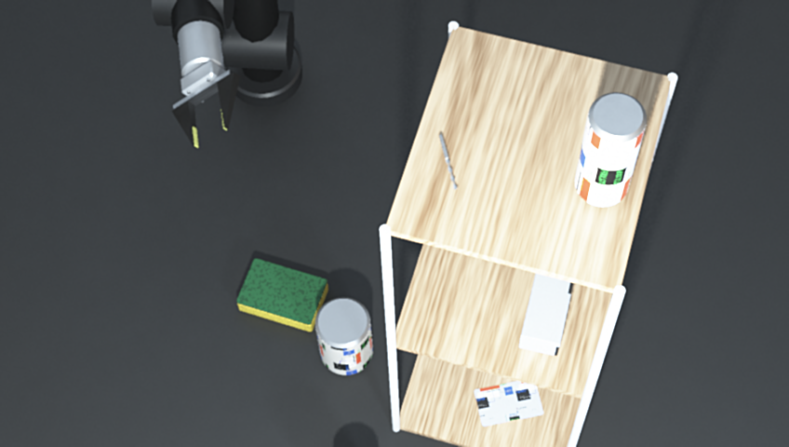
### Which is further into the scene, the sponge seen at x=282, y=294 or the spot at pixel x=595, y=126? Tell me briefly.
Farther: the sponge seen at x=282, y=294

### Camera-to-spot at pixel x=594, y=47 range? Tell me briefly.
217cm, roughly.

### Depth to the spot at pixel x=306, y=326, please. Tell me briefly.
195cm or so.

